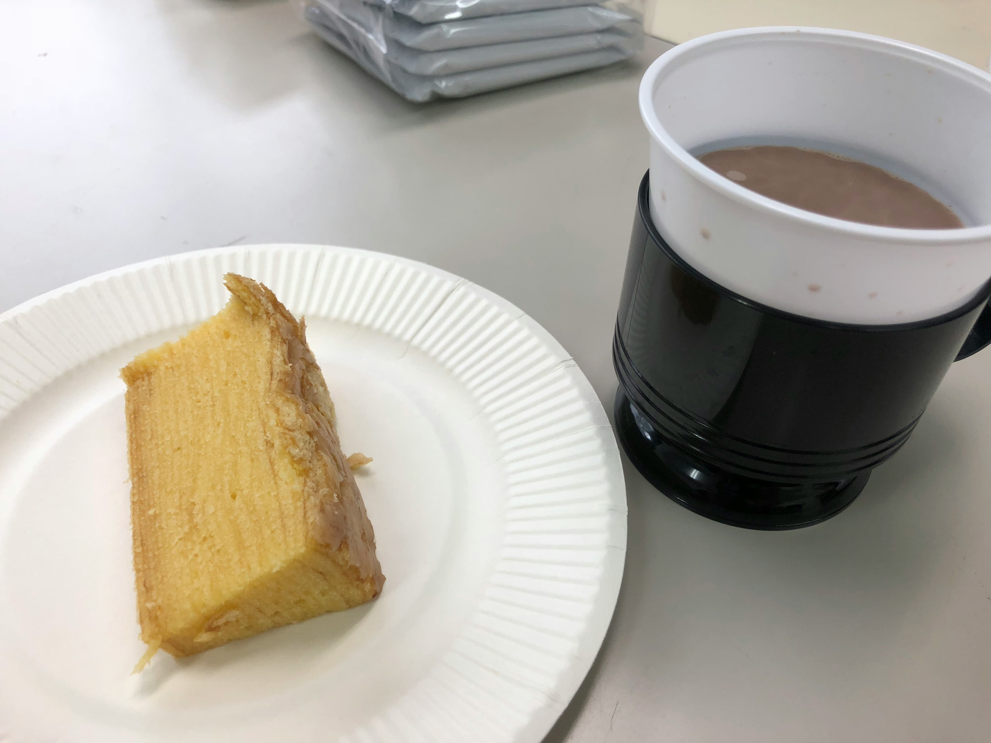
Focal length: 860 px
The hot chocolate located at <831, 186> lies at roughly 0.176 m from the camera.
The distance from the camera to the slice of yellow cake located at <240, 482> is 0.186 m.
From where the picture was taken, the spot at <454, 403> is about 0.222 m away.
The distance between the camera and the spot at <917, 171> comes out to 0.184 m.
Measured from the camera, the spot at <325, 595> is 0.177 m away.
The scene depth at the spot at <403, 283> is 0.246 m.
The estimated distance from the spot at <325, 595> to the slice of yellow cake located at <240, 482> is 0.031 m.
